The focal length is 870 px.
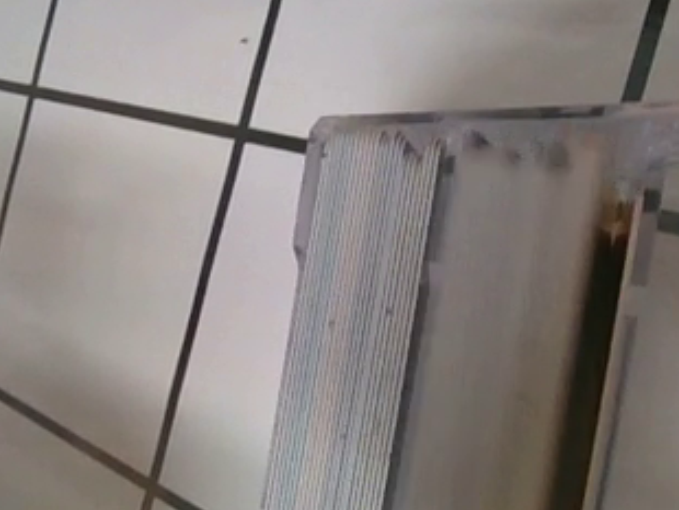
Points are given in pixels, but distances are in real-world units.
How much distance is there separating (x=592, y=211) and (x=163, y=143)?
137 millimetres

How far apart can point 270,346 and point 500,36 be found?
3.61 inches

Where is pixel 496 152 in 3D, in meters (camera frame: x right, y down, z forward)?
(0.029, -0.019, 0.162)

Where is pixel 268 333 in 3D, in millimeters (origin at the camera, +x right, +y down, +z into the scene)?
(-18, 20, 218)

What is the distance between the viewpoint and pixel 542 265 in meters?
0.158

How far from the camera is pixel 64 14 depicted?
0.934 feet

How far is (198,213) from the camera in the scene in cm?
23.8

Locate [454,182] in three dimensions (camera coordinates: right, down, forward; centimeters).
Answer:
(2.2, -1.4, 16.7)

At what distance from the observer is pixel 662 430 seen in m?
0.161

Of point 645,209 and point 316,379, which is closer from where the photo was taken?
point 645,209

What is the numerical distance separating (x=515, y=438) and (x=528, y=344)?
0.018 m

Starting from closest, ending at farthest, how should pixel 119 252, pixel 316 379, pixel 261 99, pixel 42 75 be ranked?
pixel 316 379 < pixel 261 99 < pixel 119 252 < pixel 42 75

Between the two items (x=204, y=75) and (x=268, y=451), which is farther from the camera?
(x=204, y=75)

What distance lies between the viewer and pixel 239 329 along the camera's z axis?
0.224 meters

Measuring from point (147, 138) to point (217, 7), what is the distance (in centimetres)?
4.3

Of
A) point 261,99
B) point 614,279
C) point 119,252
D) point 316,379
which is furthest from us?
point 119,252

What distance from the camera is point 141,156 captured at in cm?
25.5

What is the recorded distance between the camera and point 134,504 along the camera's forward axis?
0.782ft

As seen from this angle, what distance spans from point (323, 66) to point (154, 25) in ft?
0.222

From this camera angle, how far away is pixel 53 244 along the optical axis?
0.898 ft

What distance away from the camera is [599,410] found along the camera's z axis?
6.38 inches

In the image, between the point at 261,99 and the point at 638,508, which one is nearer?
the point at 638,508

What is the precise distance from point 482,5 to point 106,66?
128mm
